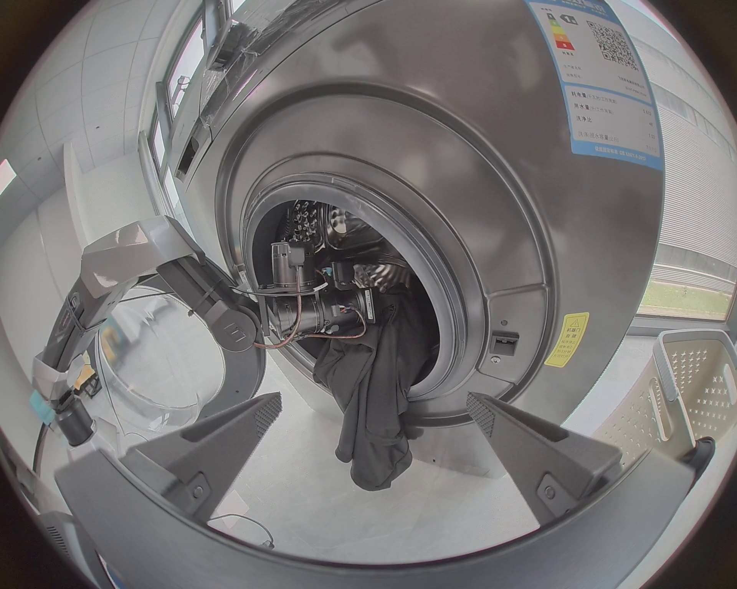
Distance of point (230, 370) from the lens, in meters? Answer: ~0.341 meters
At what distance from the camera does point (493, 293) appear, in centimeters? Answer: ~12.9 centimeters
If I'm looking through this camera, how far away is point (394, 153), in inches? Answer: ~4.3 inches
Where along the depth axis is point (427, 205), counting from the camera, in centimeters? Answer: ~12.1 centimeters
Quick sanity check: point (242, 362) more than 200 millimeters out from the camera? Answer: Yes
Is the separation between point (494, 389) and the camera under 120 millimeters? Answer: No
